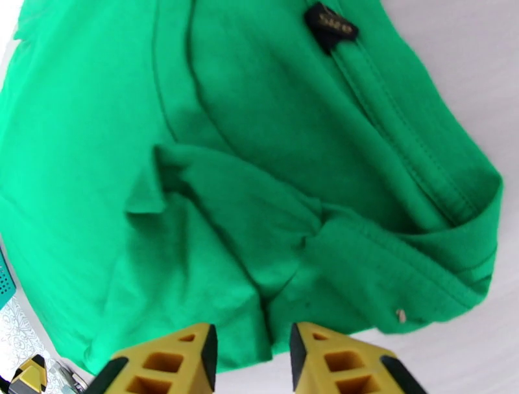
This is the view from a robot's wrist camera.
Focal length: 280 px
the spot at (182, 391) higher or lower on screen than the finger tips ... Lower.
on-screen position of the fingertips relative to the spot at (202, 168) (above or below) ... Below.
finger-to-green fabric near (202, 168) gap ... 6 cm.
